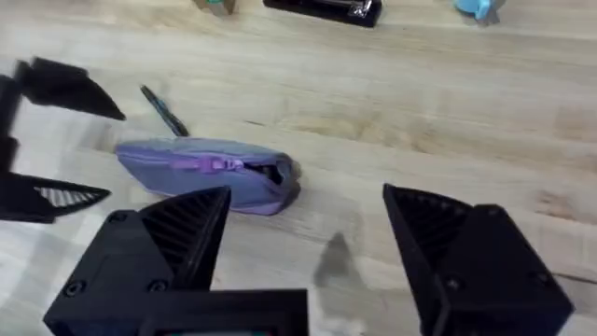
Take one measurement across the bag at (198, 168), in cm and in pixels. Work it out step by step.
Physical span ~ 22.6 cm
Edges: (116, 152), (299, 189)
Span in pixels = sqrt((299 - 116)**2 + (189 - 152)**2) = 187 px
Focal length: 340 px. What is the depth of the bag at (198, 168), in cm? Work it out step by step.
Distance from the camera = focal length * physical span / span in pixels = 340 * 22.6 / 187 = 41.1 cm
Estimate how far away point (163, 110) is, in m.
0.519
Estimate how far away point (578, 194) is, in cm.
36.1
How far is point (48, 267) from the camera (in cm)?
48.9
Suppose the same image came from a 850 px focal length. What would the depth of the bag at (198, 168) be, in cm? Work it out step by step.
Distance from the camera = focal length * physical span / span in pixels = 850 * 22.6 / 187 = 102.7 cm
